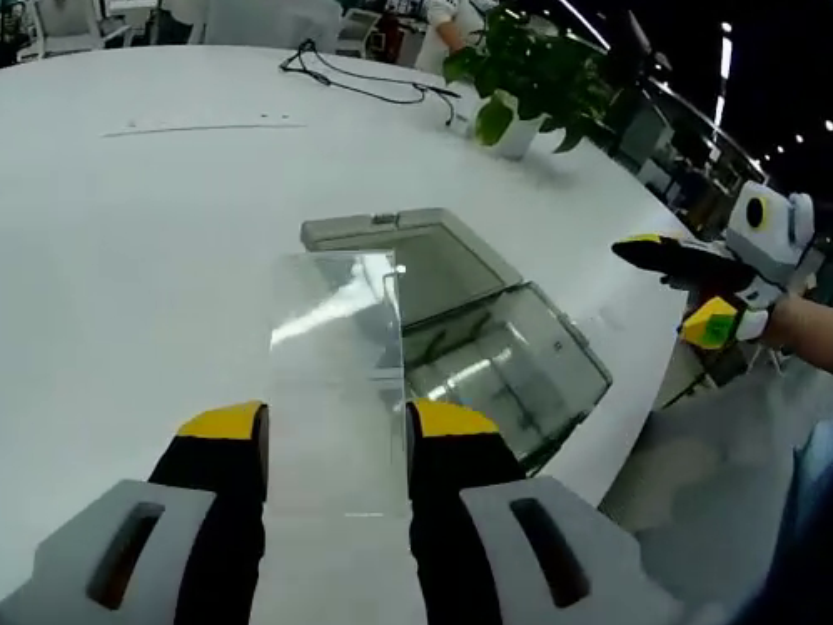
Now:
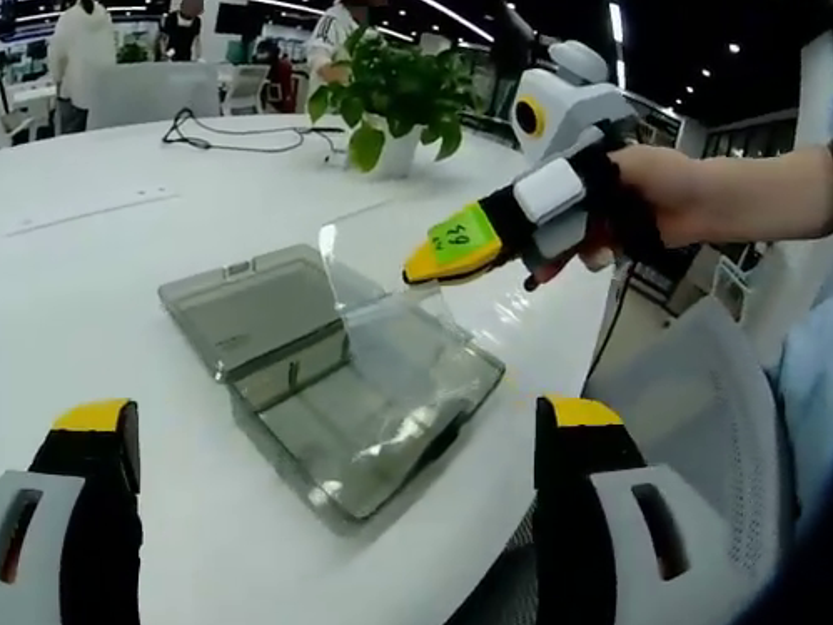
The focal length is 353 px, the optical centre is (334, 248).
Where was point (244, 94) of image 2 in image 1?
[351, 37]
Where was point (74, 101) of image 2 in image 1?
[175, 15]
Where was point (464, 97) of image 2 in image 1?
[593, 99]
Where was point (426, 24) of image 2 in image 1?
[538, 6]
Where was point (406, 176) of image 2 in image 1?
[521, 159]
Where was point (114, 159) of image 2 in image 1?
[226, 76]
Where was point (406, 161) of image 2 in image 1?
[525, 144]
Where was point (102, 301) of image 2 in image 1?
[220, 224]
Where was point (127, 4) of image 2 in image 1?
out of view
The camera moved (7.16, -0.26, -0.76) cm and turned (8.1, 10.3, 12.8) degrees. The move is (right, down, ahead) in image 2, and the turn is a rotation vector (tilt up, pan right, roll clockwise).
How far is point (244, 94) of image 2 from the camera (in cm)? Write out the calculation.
In image 1: (351, 37)
Lens distortion: too large to triangulate
Depth by eye ~ 282.2 cm
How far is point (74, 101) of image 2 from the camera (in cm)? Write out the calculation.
In image 1: (175, 15)
Lens distortion: too large to triangulate
Depth by eye ~ 149.6 cm
